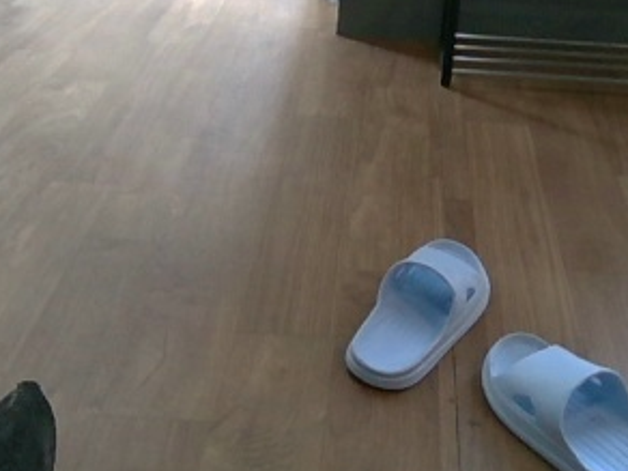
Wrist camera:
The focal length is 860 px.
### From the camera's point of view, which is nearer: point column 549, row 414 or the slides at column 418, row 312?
point column 549, row 414

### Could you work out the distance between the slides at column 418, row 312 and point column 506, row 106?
about 23.6 inches

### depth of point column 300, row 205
about 42.9 inches

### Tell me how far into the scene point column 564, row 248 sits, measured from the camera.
about 39.4 inches

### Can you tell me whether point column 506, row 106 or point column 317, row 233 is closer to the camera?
point column 317, row 233

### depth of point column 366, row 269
about 37.9 inches

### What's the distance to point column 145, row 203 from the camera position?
about 43.4 inches

